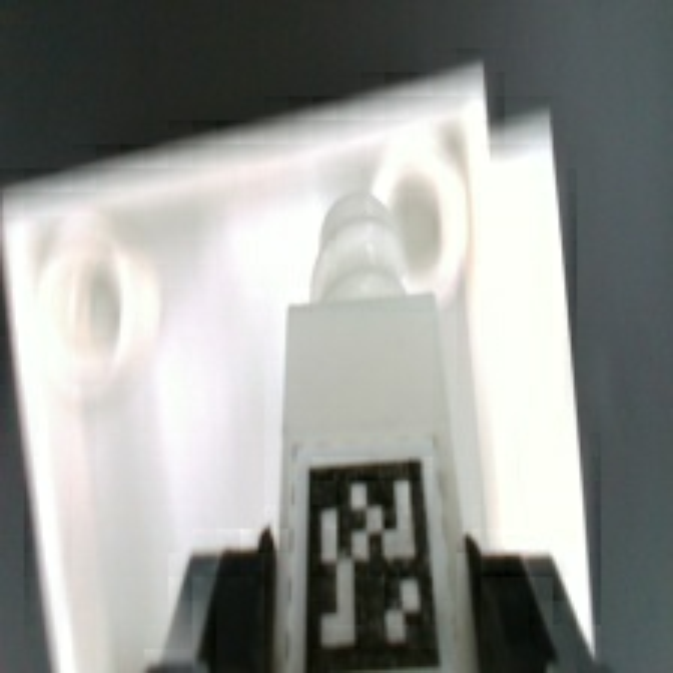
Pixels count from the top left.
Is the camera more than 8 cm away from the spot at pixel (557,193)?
yes
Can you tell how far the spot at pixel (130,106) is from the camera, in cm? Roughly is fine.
From the viewpoint of this photo, the spot at pixel (130,106) is 19 cm away.
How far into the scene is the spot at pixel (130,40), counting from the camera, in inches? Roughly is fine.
Seen from the camera, the spot at pixel (130,40) lies at a depth of 7 in.
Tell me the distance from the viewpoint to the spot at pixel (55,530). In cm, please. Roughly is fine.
From where the picture was taken, the spot at pixel (55,530) is about 19 cm away.
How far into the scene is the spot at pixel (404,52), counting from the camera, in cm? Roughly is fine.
The spot at pixel (404,52) is at a depth of 19 cm.
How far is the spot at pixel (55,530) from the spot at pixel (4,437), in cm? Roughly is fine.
As the crow flies, the spot at pixel (55,530) to the spot at pixel (4,437) is 3 cm.
